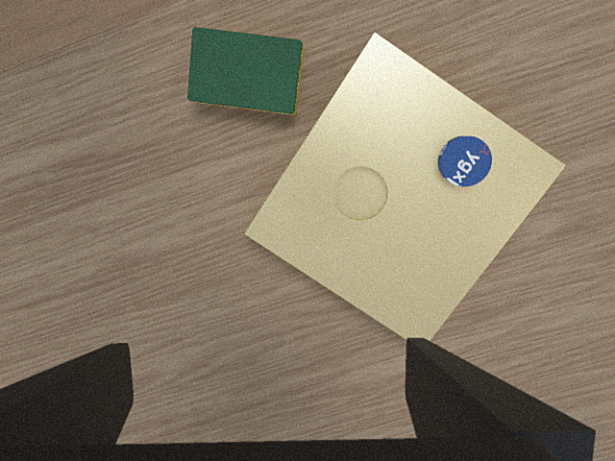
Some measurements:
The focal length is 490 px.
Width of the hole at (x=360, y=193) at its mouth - 1.7 inches
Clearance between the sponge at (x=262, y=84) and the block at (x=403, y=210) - 0.8 inches
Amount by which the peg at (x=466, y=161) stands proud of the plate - 0.5 inches
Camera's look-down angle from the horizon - 78°
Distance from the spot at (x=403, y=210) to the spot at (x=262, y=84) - 6.0 inches
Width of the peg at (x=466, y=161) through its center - 1.5 inches
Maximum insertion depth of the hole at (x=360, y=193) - 0.3 inches
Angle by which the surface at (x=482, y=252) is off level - 0°
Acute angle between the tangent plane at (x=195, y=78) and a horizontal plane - 0°
